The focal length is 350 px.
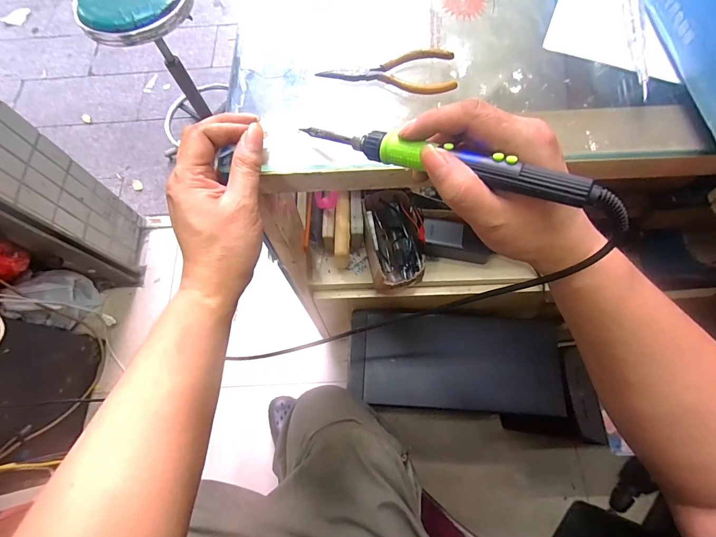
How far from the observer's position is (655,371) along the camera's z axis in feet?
0.82

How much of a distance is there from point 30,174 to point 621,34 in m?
1.18

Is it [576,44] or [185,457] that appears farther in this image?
[576,44]

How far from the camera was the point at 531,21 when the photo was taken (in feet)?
1.57

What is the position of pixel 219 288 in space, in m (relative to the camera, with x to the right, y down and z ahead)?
(-0.105, 0.015, 0.266)

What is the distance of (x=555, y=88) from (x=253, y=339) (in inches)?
41.15

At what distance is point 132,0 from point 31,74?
1535 millimetres

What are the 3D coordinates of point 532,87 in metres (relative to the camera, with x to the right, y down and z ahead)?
(0.246, -0.254, 0.496)

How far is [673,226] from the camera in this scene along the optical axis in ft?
1.89

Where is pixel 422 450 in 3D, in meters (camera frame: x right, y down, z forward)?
(0.201, 0.571, 1.102)

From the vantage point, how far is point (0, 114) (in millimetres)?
791

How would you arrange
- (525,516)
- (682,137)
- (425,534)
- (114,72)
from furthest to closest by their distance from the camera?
(114,72)
(525,516)
(425,534)
(682,137)

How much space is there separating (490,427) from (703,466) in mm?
879

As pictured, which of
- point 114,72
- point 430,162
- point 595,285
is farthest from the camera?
point 114,72

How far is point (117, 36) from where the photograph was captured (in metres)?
1.01

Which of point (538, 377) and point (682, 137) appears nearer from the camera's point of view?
point (682, 137)

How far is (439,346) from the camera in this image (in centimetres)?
72.8

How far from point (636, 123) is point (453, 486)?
1071 mm

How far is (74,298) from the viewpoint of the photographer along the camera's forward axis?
111.0cm

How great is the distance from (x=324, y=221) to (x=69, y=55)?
2386 millimetres

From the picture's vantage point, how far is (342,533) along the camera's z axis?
0.43 meters

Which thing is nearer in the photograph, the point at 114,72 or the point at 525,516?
the point at 525,516

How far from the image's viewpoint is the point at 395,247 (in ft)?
2.00
